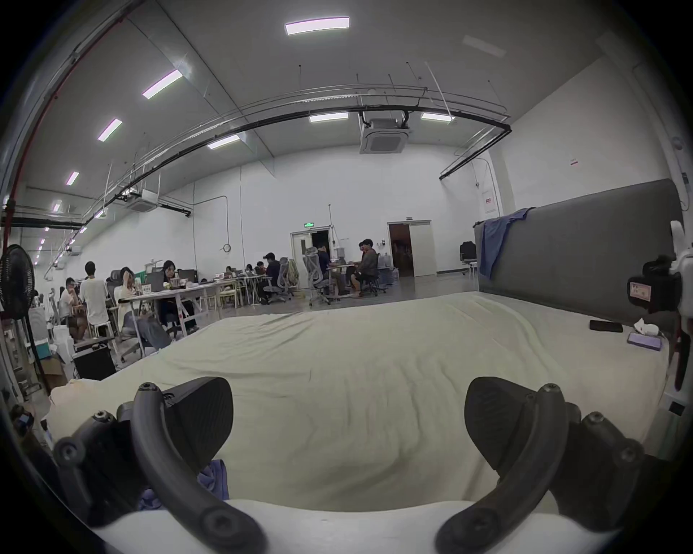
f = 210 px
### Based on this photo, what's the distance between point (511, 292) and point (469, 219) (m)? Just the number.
7.73

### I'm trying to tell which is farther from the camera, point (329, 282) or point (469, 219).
point (469, 219)

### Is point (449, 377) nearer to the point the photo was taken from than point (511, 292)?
Yes

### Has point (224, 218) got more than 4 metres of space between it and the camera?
Yes

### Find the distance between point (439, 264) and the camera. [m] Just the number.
7.33

